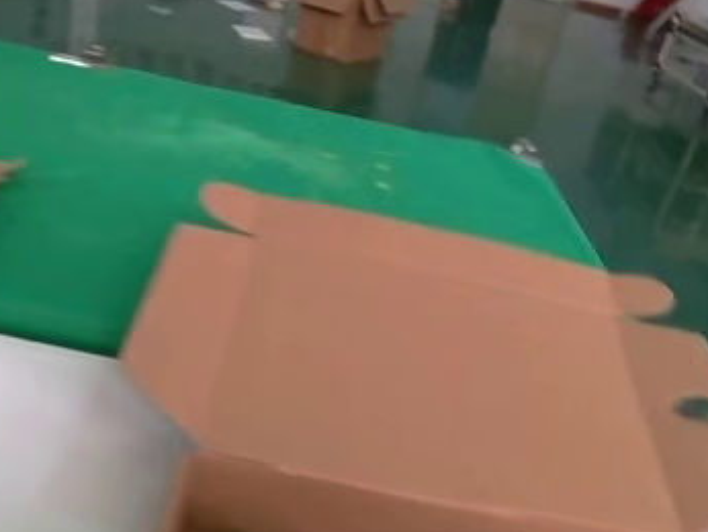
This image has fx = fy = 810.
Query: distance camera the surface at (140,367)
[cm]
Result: 36.3 centimetres.
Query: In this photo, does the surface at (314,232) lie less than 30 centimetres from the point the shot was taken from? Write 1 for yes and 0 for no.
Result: 0
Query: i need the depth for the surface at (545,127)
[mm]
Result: 3822 millimetres.
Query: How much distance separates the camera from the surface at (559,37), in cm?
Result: 541.1 centimetres.
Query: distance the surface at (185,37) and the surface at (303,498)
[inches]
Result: 144.2 inches.
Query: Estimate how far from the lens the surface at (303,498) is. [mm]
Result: 349 millimetres.
